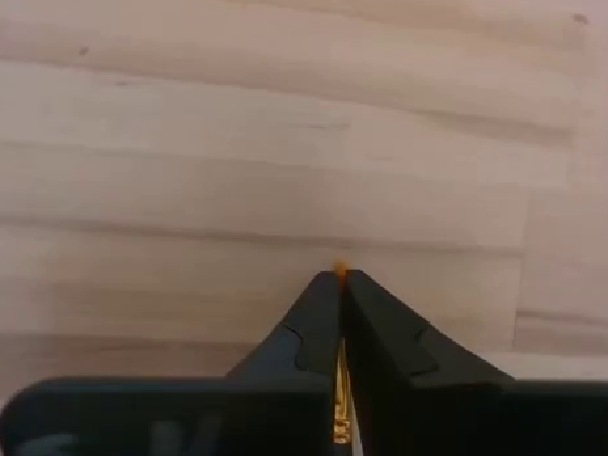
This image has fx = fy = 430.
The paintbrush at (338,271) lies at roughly 10.3 centimeters from the camera.
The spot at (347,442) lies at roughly 10.3 centimeters from the camera.
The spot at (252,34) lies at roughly 9.6 centimeters from the camera.
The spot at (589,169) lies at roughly 10.7 centimeters from the camera.
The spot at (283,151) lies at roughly 9.8 centimeters from the camera.
